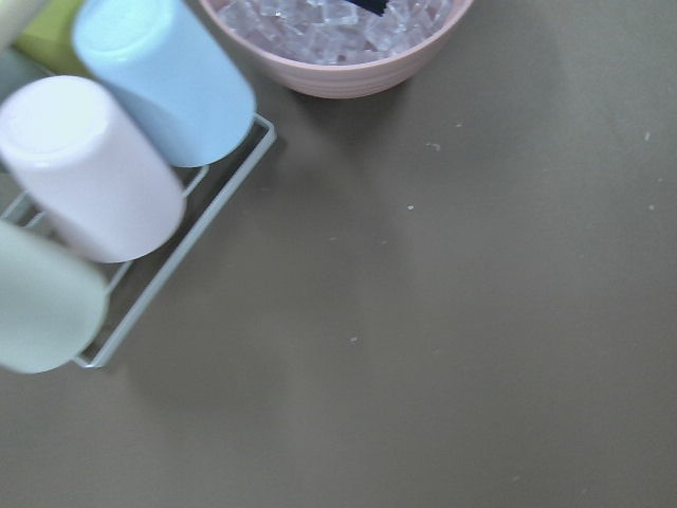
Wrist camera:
I want to know how far the spot at pixel (49,203) is from the camera.
25 cm
How much distance separates the camera from the spot at pixel (304,302)?
36 cm
Please determine how far apart the spot at pixel (293,133) and the spot at pixel (43,402) are.
27 cm
